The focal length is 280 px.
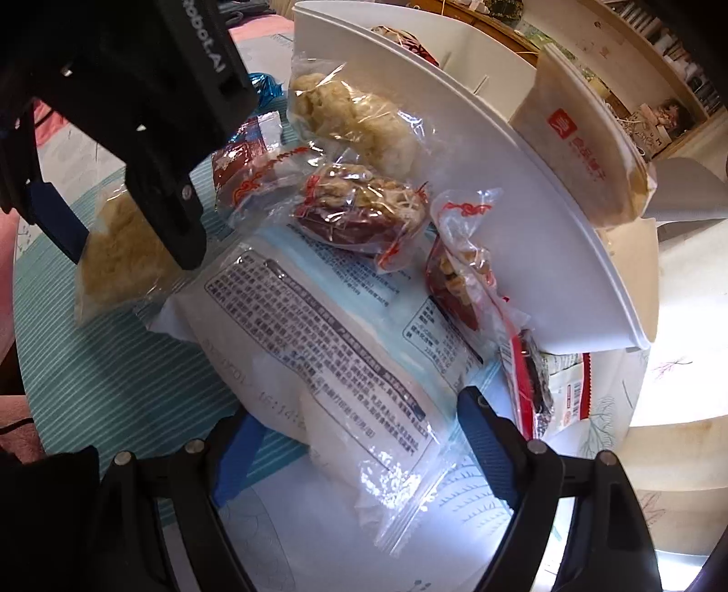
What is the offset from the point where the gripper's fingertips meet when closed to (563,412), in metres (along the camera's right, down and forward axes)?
(0.132, 0.029, 0.014)

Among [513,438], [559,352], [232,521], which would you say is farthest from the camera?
[559,352]

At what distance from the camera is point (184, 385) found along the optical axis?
0.105 meters

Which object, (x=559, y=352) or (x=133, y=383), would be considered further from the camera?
(x=559, y=352)

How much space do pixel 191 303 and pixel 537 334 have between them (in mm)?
162

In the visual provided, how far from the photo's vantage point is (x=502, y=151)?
86mm

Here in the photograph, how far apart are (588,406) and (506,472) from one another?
0.175 metres

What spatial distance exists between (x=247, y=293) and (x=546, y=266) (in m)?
0.120

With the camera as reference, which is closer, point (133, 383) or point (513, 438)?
point (513, 438)

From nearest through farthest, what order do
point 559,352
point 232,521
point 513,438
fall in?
point 513,438 → point 232,521 → point 559,352

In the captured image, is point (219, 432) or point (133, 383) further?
point (133, 383)

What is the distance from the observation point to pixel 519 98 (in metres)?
0.210

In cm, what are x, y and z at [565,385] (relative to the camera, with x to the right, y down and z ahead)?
(13.0, 4.6, 14.2)

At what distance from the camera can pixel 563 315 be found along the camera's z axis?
0.108m

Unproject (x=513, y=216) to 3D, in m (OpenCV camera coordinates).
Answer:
(0.063, -0.042, 0.102)

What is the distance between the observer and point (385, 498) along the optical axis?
11.2 cm

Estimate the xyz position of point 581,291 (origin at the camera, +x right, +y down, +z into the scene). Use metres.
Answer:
(0.092, -0.009, 0.092)

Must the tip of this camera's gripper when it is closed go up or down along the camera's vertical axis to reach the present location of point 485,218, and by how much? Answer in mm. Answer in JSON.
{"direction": "up", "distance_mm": 80}

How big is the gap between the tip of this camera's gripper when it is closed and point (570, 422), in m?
0.153

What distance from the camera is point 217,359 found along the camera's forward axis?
0.271ft

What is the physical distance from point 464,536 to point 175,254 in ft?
0.632

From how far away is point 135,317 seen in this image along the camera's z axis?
10.5 centimetres

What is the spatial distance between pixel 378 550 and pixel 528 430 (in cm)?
9.8

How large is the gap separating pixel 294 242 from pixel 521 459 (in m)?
0.100

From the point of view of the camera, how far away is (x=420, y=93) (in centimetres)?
9.2

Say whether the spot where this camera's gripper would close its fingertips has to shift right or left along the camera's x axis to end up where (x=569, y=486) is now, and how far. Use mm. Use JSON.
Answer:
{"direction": "right", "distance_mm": 55}

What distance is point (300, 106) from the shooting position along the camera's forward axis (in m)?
0.109
